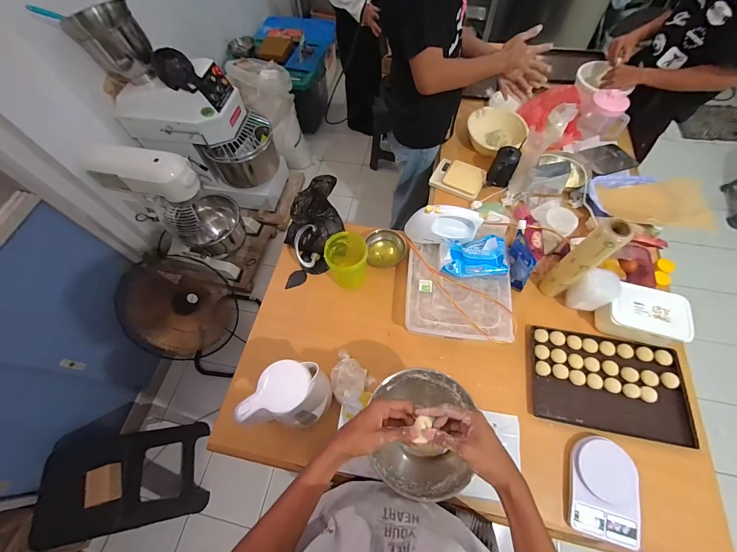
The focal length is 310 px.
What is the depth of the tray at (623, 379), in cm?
79.4
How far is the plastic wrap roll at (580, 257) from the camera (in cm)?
79.2
